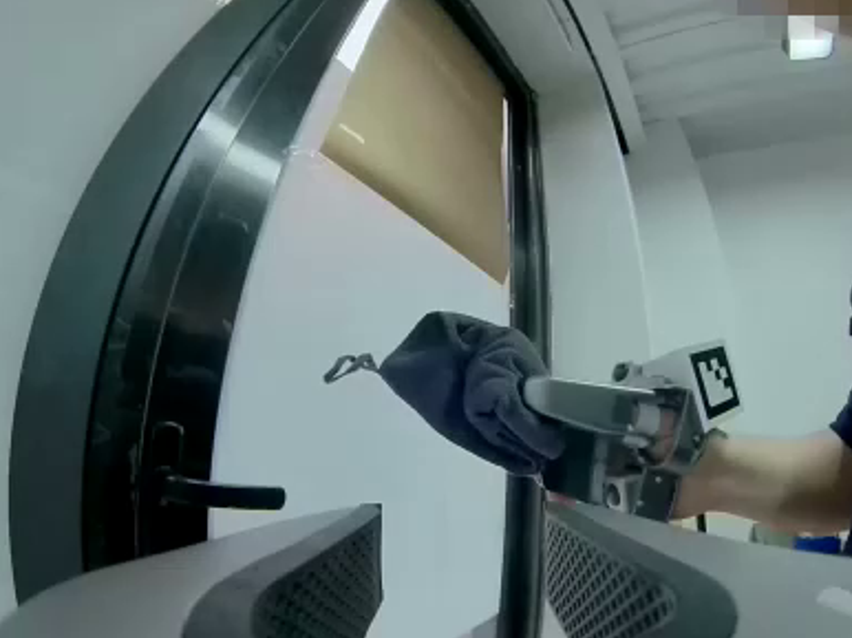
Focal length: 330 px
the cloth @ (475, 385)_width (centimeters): 9.6
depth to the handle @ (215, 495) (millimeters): 247
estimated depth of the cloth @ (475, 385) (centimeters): 23.5
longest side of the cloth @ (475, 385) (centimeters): 14.7
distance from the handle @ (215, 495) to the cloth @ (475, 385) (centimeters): 25.2
